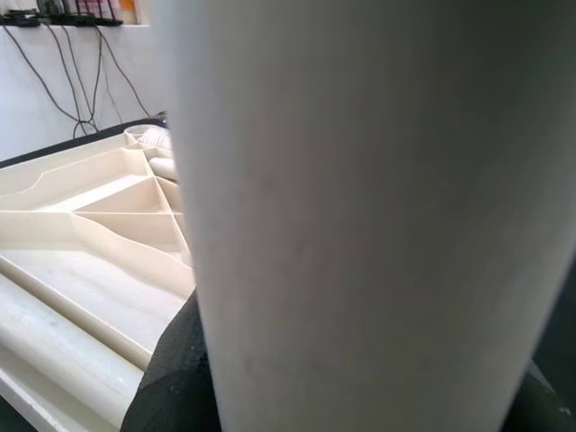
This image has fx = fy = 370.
From the lens, point column 263, row 226 is about 53 mm away.
Of point column 334, row 154 and point column 112, row 174, the one in front from the camera's view is point column 334, row 154.
From where the picture was taken, point column 343, row 21 is about 42 mm away.
The distance between the lens and point column 260, row 169 is 51 mm.
The estimated depth of point column 270, row 218 from the camera is 53 mm.
